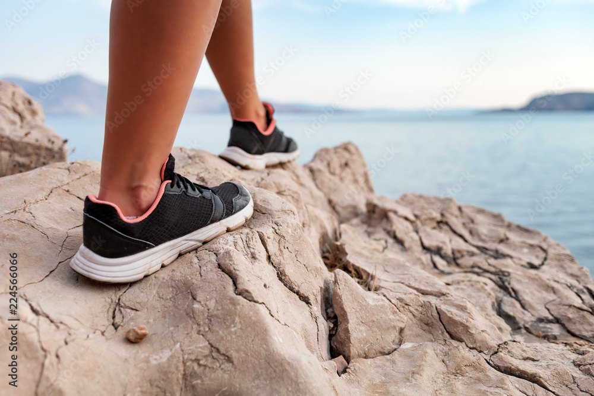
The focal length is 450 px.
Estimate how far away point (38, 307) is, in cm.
50.6
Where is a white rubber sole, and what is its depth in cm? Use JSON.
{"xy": [154, 254], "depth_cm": 58.7}
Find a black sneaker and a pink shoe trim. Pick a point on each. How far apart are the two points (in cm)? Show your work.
Black sneaker: at (157, 227), depth ~ 58.4 cm
Pink shoe trim: at (139, 217), depth ~ 57.0 cm
Gap across the image ~ 2.3 cm
Depth gap = 58.4 - 57.0 = 1.4 cm
Total distance = sqrt(gap across the image**2 + depth gap**2) = sqrt(2.3**2 + 1.4**2) = 2.7 cm
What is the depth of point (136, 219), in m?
0.57
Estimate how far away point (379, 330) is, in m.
0.67
